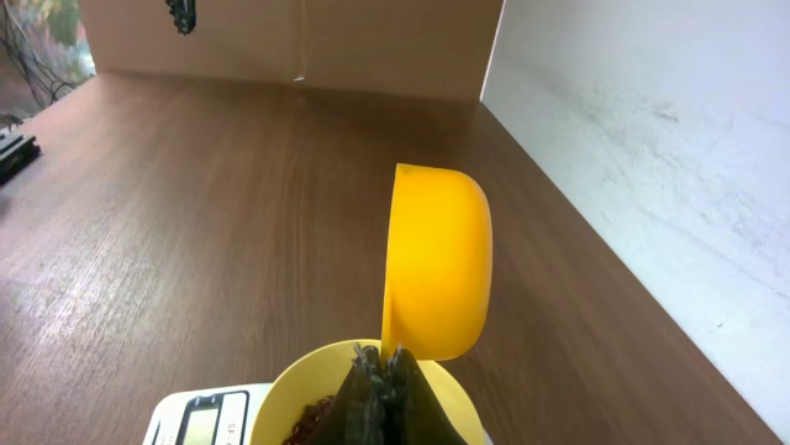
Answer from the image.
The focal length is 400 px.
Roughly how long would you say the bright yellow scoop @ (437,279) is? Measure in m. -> I'd say 0.055 metres.
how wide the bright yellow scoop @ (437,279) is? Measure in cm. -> Probably around 3.0 centimetres.
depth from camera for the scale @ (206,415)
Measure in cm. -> It's roughly 26.3 centimetres from the lens.
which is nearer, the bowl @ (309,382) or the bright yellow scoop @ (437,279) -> It looks like the bright yellow scoop is nearer.
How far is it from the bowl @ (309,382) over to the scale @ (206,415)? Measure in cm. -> I'd say 8.2 centimetres.
